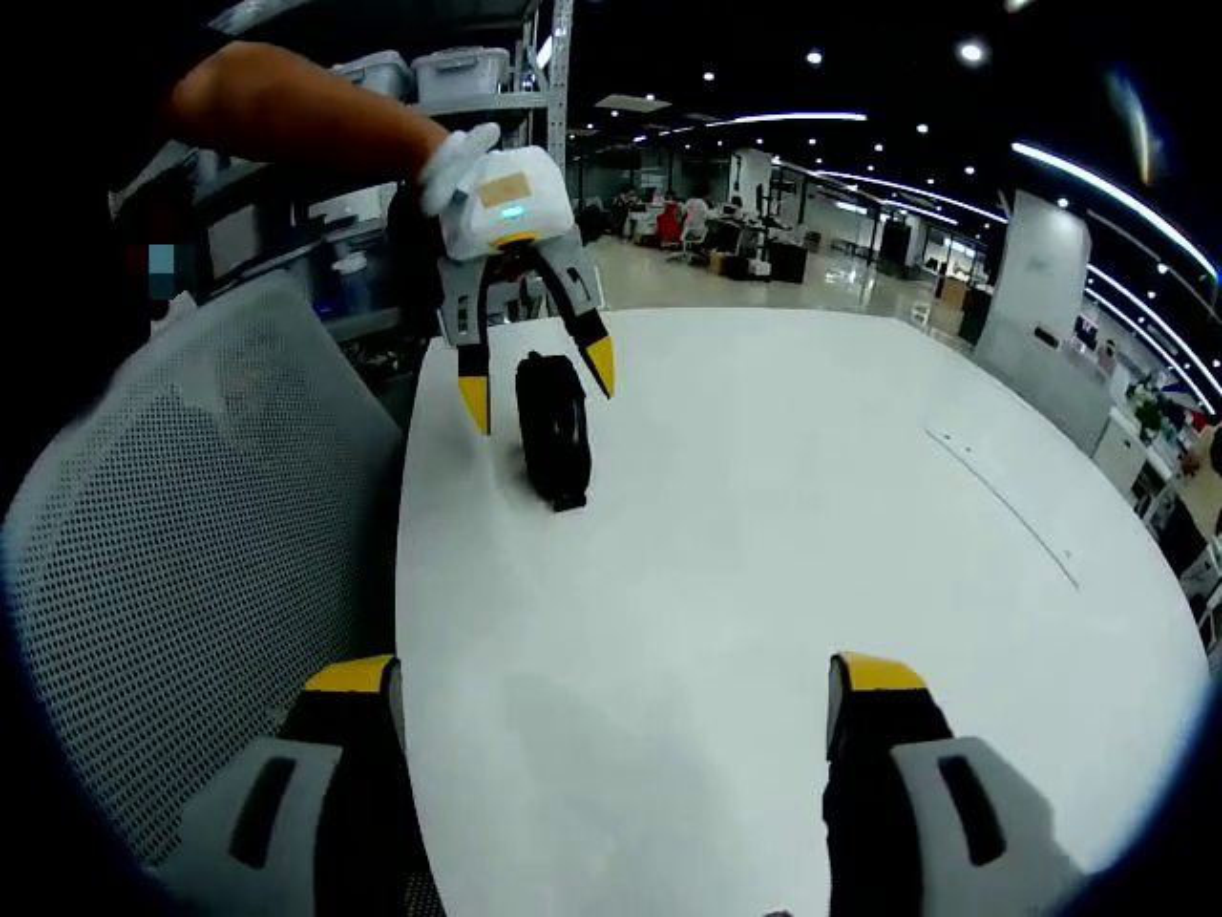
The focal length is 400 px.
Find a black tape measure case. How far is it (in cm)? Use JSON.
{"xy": [548, 390], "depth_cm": 27.3}
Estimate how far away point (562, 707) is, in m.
0.177
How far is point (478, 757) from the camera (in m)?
0.151
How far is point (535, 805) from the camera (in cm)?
13.5
